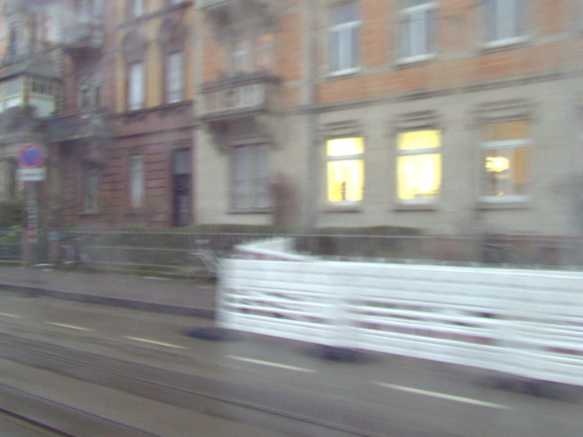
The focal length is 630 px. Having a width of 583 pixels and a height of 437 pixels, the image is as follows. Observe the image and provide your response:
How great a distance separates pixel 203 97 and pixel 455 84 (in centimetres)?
874

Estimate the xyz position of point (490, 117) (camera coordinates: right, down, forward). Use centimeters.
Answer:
(518, -259, 1704)

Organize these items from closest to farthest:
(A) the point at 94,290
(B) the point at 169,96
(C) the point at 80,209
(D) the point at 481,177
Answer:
(A) the point at 94,290 < (D) the point at 481,177 < (B) the point at 169,96 < (C) the point at 80,209

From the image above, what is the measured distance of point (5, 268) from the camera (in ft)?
62.1

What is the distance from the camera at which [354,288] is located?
24.4 ft

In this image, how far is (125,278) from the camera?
1553 centimetres

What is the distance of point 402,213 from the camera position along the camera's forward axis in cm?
1844

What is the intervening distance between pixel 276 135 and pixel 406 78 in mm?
4687

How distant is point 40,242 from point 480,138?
1377 cm

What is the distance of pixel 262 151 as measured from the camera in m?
21.7

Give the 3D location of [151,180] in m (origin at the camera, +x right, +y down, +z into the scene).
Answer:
(-5.66, -1.50, 25.15)

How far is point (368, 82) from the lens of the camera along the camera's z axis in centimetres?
1913

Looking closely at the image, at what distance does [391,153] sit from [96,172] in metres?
14.9

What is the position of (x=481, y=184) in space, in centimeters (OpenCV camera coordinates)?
(498, -88, 1712)

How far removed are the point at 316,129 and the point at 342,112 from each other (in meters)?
1.02

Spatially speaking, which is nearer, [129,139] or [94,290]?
[94,290]

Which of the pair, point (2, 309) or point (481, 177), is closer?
point (2, 309)

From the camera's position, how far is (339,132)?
19867 millimetres

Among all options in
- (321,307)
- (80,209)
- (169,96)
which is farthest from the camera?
(80,209)

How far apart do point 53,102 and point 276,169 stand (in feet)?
44.8

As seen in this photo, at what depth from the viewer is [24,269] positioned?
18.3m

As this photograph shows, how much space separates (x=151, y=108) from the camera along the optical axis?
82.4 feet

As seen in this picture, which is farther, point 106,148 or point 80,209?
point 80,209
